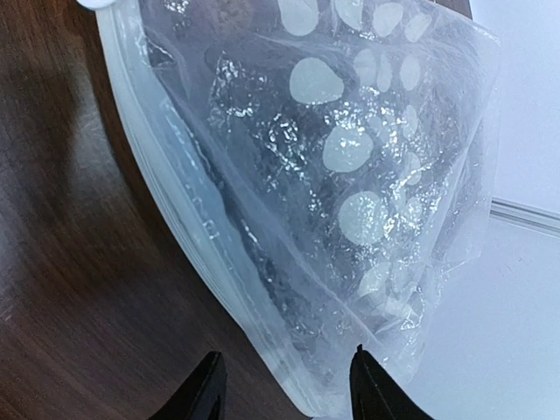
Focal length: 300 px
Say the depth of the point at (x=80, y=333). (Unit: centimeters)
around 10.0 cm
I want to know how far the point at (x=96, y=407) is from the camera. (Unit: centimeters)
around 10.8 cm
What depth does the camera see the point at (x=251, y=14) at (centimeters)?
around 11.3 cm
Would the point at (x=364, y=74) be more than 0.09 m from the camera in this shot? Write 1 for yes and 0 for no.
1
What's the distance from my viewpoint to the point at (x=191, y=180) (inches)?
around 4.4 in
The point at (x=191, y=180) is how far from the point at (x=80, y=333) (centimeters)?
around 8.4 cm
